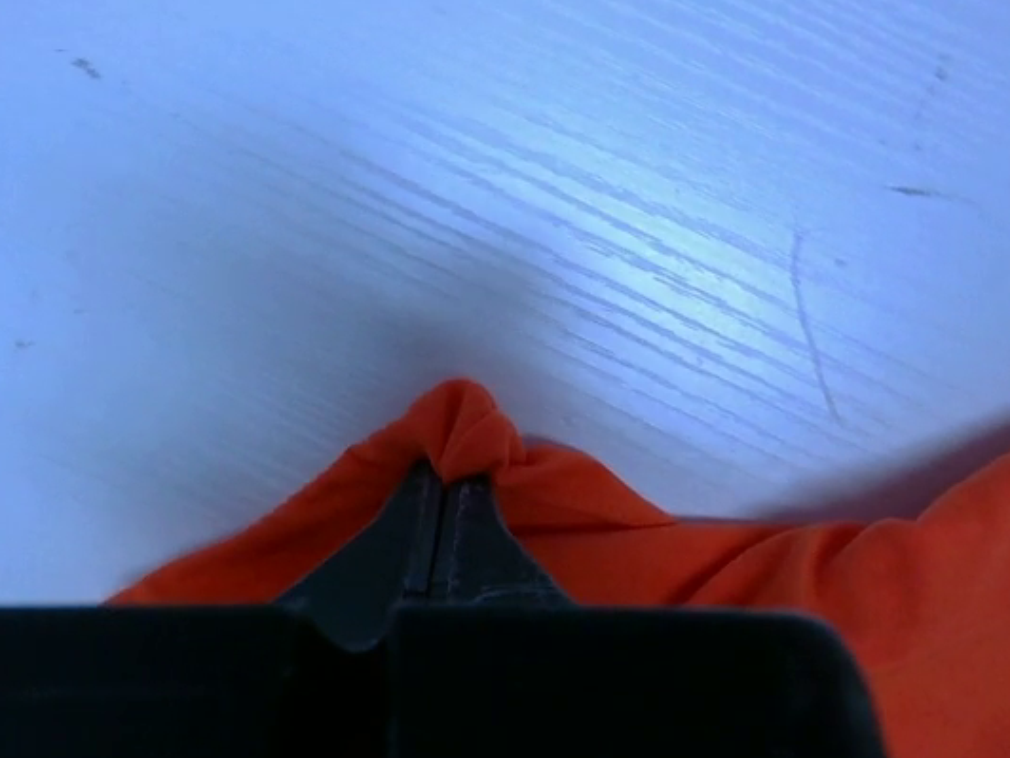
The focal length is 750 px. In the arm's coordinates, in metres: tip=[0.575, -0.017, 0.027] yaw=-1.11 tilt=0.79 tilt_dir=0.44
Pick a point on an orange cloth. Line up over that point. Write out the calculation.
Orange cloth: pixel (967, 605)
Going straight down, the gripper lands at: (451, 475)
Gap right in the picture ≈ 0.103 m
Gap up in the picture ≈ -0.024 m
Picture right, in the arm's axes = (cos(yaw), sin(yaw)) = (cos(-1.11), sin(-1.11)) = (0.445, -0.896)
Picture up, in the arm's axes = (-sin(yaw), cos(yaw)) = (0.896, 0.445)
Move = gap right × picture right + gap up × picture up = 0.103 × (0.445, -0.896) + (-0.024) × (0.896, 0.445) = (0.024, -0.103) m
Goal = tip + move = (0.575, -0.017) + (0.024, -0.103) = (0.599, -0.120) m
Distance to move = √(0.024² + (-0.103)²) = 0.106 m
Lined up before moving (within 0.02 m)? 0.106 ≥ 0.02, so no
